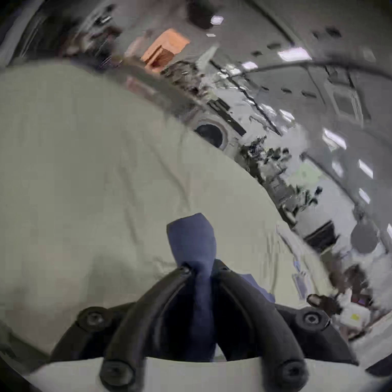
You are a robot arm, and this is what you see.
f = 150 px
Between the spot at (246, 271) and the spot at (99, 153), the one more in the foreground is the spot at (99, 153).
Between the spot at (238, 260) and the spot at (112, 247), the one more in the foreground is the spot at (112, 247).
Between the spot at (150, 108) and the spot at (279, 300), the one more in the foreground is the spot at (279, 300).
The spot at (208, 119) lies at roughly 140.1 centimeters from the camera.
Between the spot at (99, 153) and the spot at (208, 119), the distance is 137.0 centimeters.
